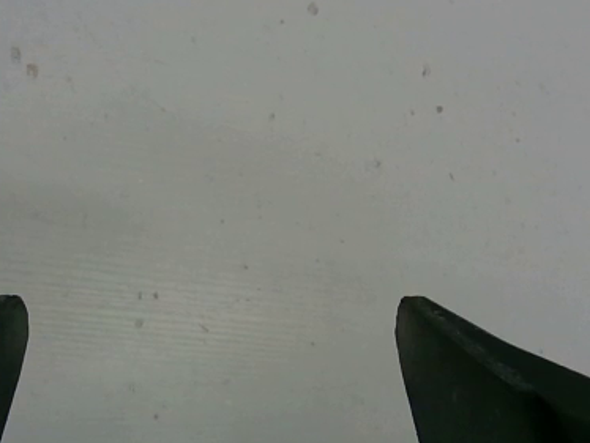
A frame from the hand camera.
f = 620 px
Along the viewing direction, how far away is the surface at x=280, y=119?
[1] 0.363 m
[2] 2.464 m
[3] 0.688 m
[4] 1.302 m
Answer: 1
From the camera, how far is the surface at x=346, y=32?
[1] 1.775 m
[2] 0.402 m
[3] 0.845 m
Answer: 2
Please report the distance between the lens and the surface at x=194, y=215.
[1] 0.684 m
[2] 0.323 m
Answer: 2
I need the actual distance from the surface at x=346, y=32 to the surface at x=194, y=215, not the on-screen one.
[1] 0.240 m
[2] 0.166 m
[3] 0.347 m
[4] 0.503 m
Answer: 2
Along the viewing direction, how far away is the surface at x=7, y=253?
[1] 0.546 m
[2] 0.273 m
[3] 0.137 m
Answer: 2
